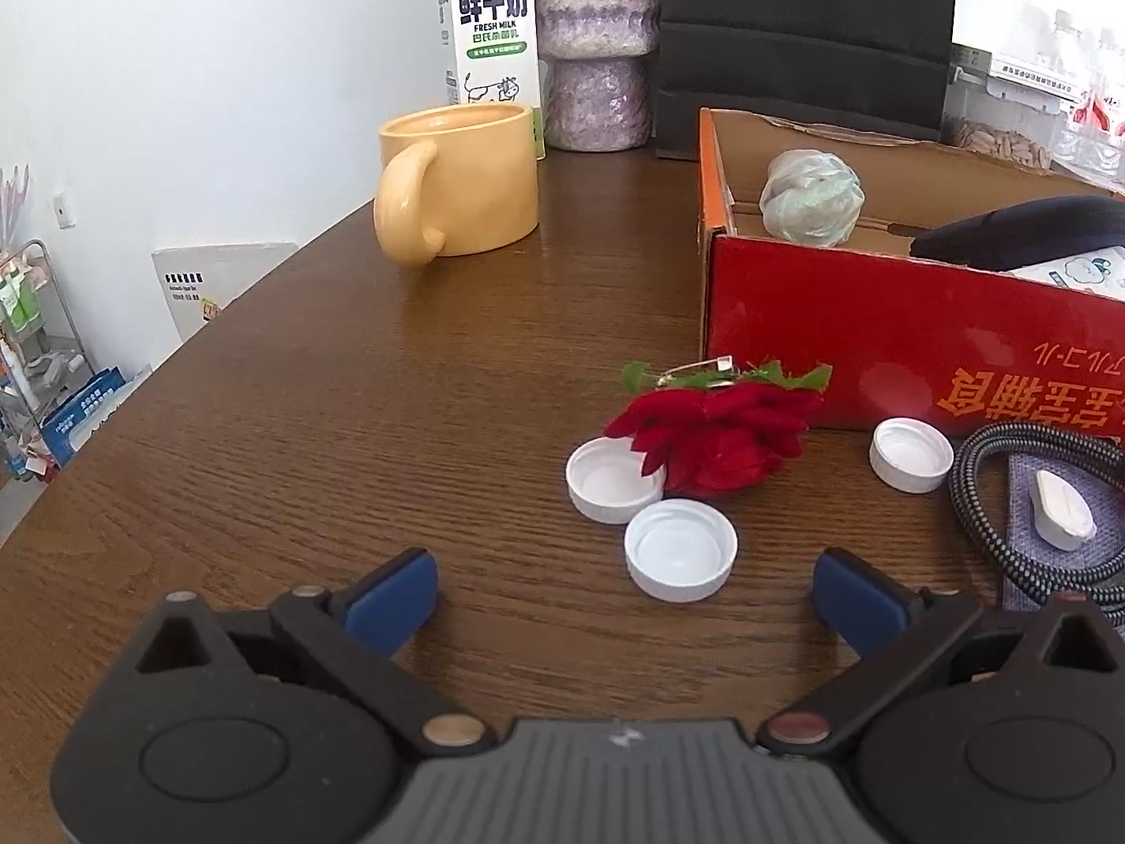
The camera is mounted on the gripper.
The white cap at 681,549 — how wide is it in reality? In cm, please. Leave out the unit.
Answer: 3.0
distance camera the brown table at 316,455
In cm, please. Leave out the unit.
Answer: 19.4
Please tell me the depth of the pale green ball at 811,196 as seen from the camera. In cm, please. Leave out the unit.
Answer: 31.1
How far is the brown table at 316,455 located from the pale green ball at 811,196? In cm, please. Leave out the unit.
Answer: 28.5
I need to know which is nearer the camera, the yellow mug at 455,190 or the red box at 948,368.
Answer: red box
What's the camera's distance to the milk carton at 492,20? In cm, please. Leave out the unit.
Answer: 39.8
